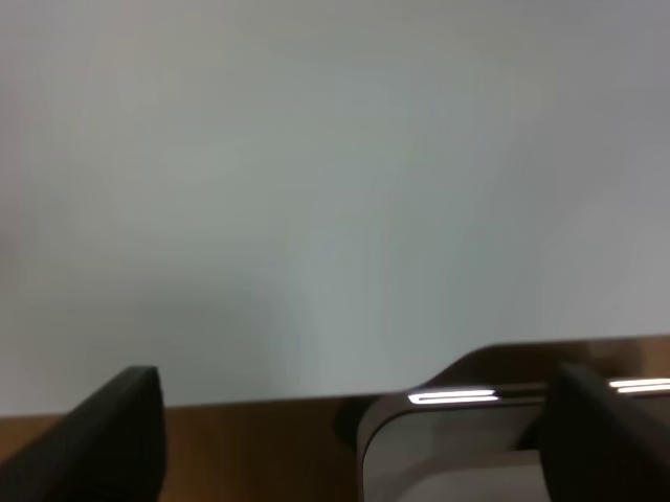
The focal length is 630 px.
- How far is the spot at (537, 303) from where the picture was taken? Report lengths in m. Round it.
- That's 0.35 meters.
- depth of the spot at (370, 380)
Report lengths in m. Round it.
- Roughly 0.34 meters.
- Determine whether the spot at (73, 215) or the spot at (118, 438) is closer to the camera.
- It's the spot at (118, 438).
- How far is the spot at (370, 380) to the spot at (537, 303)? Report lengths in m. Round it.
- It comes to 0.10 meters.
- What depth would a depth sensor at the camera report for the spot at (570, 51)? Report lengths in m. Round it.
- Its depth is about 0.35 meters.
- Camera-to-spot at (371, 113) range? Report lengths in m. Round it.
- That's 0.34 meters.
